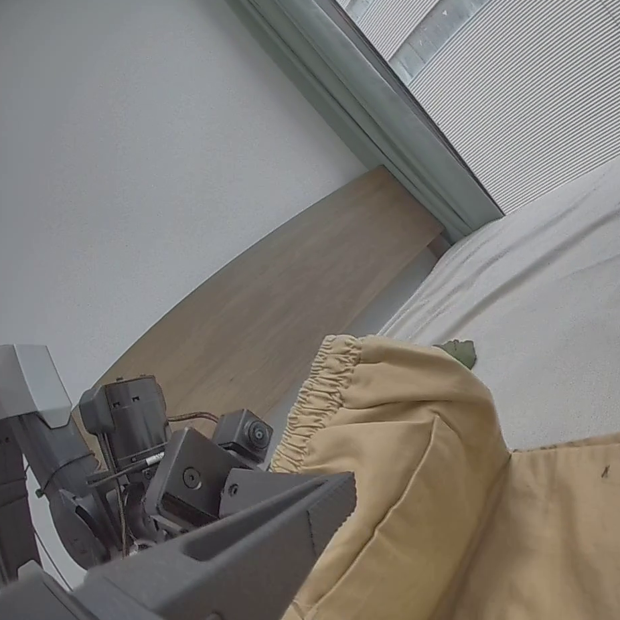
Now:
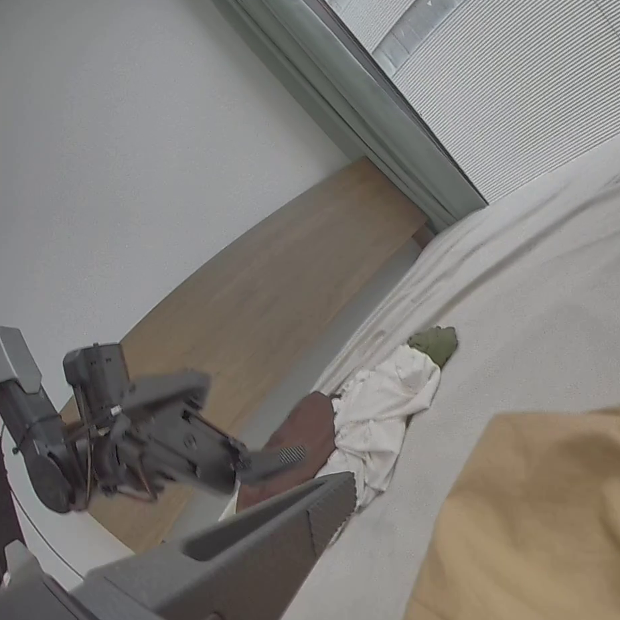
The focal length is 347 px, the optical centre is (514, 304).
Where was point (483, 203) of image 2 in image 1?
[499, 213]
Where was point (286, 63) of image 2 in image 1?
[303, 72]
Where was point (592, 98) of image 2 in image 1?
[610, 108]
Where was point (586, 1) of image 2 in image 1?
[604, 11]
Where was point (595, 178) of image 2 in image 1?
[614, 190]
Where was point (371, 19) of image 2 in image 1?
[387, 28]
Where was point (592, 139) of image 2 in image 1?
[609, 150]
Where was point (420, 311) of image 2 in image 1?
[436, 322]
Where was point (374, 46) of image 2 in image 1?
[390, 55]
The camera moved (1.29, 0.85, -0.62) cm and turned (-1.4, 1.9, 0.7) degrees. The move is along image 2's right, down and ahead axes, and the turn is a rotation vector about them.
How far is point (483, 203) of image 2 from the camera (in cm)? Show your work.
Match in image 1: (499, 213)
Lens distortion: small
Corrected for the turn = (499, 213) rotated by (1.4, -1.9, -0.7) degrees = (486, 204)
Parallax in x = 486 - 483 = 3 px, too small to triangulate
Estimated depth ≈ 135.0 cm
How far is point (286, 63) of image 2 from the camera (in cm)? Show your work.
Match in image 1: (303, 72)
Lens distortion: too large to triangulate
Estimated depth ≈ 106.2 cm
